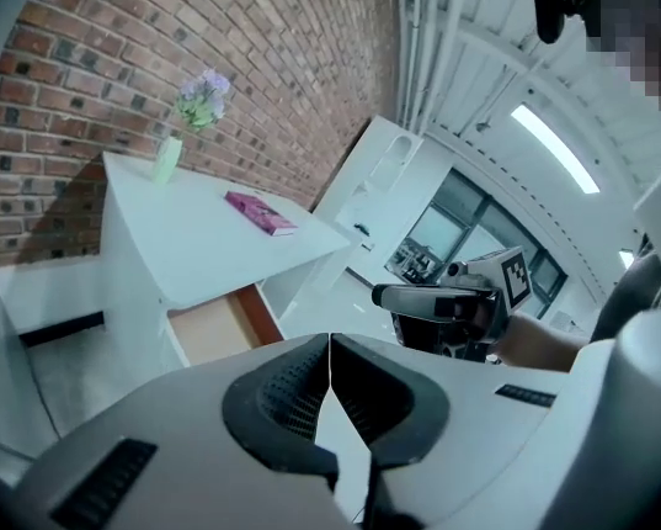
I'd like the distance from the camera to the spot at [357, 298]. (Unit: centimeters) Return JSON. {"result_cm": 266.9}
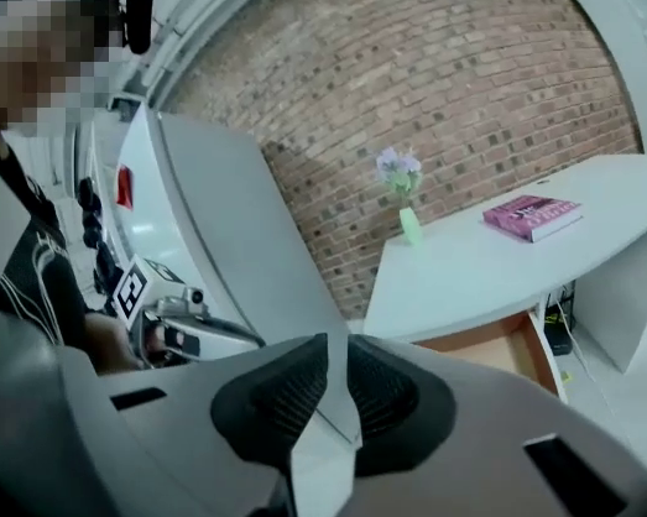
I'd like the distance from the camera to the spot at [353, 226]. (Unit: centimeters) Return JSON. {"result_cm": 91.0}
